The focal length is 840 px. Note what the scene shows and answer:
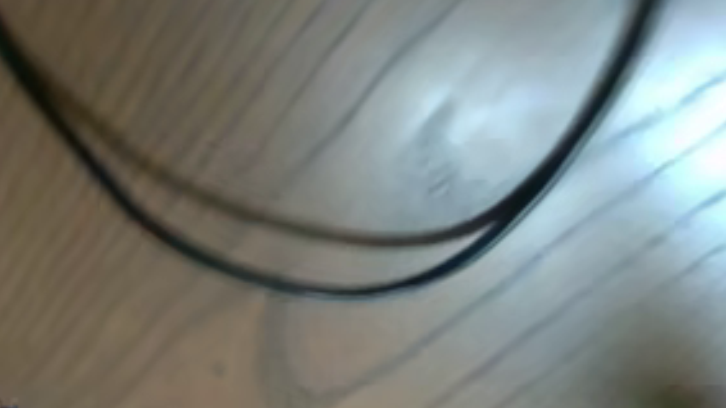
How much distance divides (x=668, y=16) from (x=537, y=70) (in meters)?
0.034

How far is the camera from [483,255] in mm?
238

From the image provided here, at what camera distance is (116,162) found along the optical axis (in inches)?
9.05

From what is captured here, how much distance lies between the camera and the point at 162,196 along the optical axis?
23.5 centimetres

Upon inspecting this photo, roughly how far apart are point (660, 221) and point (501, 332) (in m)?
0.060

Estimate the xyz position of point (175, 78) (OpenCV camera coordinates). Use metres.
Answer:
(-0.047, -0.032, 0.214)

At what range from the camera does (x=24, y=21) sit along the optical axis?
0.208 m

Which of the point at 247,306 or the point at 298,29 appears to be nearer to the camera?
the point at 298,29

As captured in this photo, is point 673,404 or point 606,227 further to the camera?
point 673,404

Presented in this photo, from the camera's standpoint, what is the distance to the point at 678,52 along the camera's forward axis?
0.652 ft

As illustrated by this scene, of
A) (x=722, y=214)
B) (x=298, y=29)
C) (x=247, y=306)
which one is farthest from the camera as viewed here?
(x=247, y=306)

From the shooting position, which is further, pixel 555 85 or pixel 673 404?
pixel 673 404

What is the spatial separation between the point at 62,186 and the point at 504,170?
121 mm

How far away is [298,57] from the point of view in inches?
8.17

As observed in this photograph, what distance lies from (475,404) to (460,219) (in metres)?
0.075

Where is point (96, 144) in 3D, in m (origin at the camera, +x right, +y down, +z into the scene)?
(-0.071, -0.016, 0.227)

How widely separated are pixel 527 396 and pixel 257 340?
3.50 inches

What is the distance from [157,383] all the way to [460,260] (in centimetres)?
11.1

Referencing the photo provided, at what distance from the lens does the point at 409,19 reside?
0.200m

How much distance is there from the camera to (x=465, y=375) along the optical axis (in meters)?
0.267

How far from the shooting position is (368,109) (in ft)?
0.703

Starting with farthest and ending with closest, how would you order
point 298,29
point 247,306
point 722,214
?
point 247,306 → point 722,214 → point 298,29

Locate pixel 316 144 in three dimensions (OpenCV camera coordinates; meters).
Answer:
(-0.012, -0.016, 0.222)
